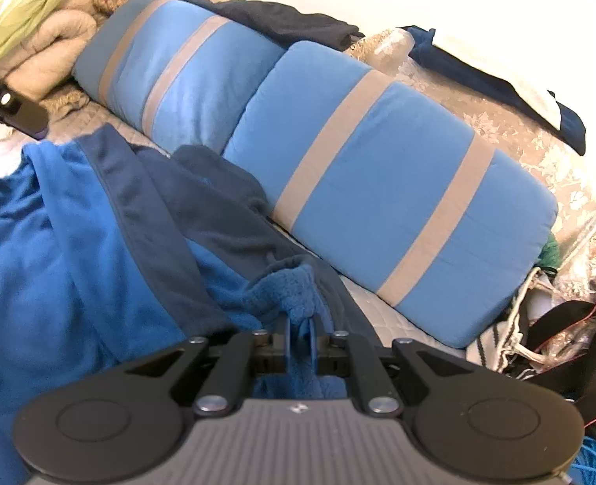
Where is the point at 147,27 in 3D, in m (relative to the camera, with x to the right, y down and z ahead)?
(-0.350, -0.507, 0.478)

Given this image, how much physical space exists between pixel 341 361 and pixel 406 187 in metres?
0.38

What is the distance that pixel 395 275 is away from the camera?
0.45 m

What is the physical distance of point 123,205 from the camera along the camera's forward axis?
0.34 metres

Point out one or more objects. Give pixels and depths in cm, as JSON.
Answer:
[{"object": "grey quilted mattress", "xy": [400, 318], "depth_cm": 45.3}]

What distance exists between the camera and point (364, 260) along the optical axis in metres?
0.46

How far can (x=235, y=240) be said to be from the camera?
1.336ft

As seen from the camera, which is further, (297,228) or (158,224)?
(297,228)

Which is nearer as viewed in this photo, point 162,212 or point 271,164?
point 162,212

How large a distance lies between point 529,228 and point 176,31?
2.559 ft

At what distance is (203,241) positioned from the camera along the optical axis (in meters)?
0.36

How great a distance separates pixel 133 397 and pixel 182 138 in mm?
572

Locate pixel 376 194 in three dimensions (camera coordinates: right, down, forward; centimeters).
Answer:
(12.0, -7.5, 43.6)

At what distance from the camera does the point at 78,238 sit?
0.847 feet

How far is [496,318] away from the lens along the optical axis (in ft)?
1.33

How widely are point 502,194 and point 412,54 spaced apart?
0.30 meters

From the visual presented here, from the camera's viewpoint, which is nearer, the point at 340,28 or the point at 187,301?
the point at 187,301

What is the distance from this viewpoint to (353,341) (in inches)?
3.62
